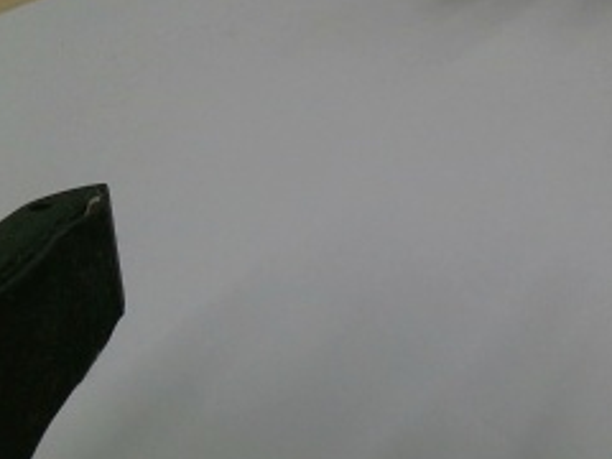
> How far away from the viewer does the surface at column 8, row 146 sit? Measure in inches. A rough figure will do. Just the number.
10
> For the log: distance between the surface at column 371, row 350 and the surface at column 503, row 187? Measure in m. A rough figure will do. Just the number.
0.09
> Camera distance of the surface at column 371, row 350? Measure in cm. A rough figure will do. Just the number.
16
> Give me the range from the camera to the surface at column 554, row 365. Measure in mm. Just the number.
154
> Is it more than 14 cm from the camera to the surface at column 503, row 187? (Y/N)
Y
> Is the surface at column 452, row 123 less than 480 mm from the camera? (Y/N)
Y
